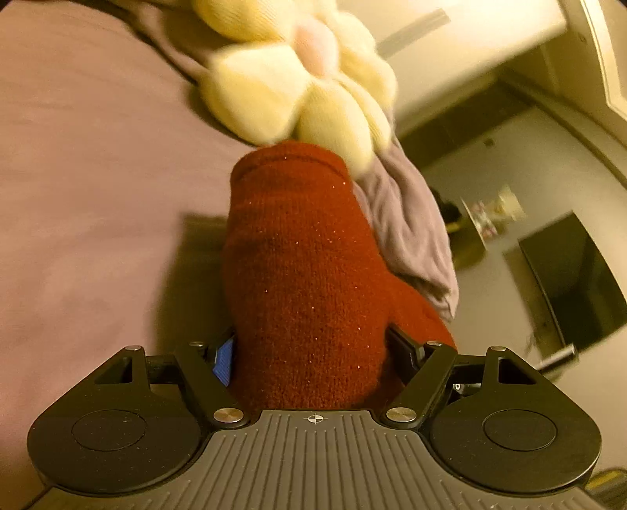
- Where along the depth axis is the spot at column 166, row 206, counting from the camera? A rough figure will do.
- The range from the camera to the spot at column 166, row 206 is 24 cm.
- Roughly how far is the spot at column 166, row 206 from the spot at column 104, row 211 in the actual scene? A rough figure will do.
- Between the spot at column 166, row 206 and the spot at column 104, row 211, the distance is 6 cm.
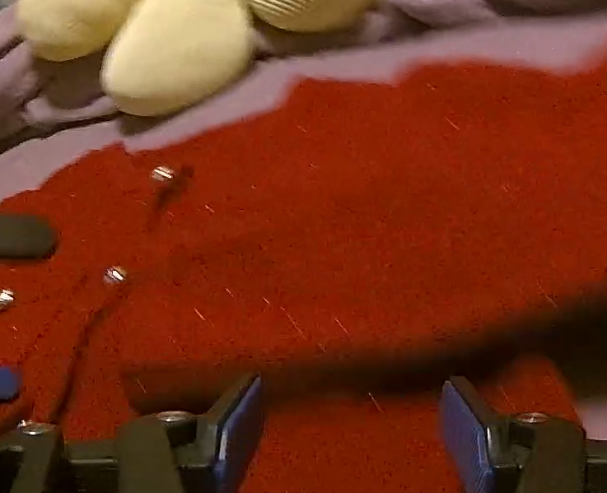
- Where along the depth axis is the spot at column 567, row 383, counting from the camera? A rough figure will do.
- The range from the camera to the spot at column 567, row 383 is 20 cm.
- Roughly how far is the spot at column 2, row 461 from the spot at column 39, row 406 in the actual scene? A rough figure will do.
- Between the spot at column 2, row 461 and the spot at column 39, row 406, the distance is 22 cm.
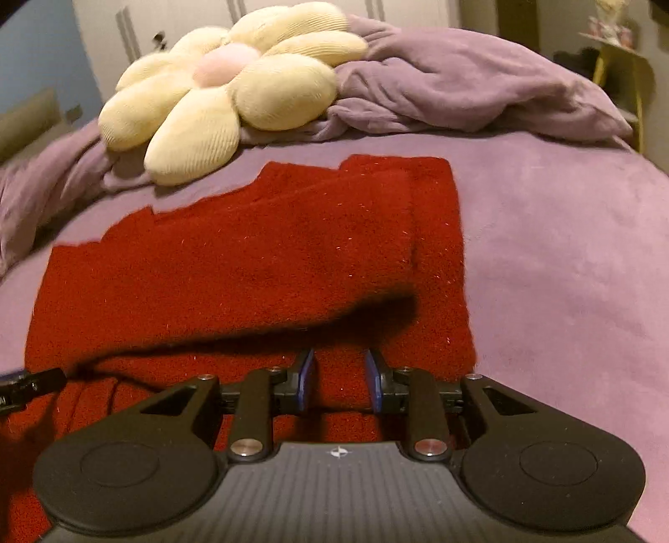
- Where along the depth axis is the spot at column 349, row 336, counting from the camera? A rough figure will do.
- The range from the camera to the spot at column 349, row 336 is 15 cm.
- Roughly how far is the spot at column 507, row 508 from the spot at column 200, row 56 in the actual scene? A rough figure will do.
- Between the spot at column 507, row 508 and the spot at column 200, row 56, the distance is 76 cm.
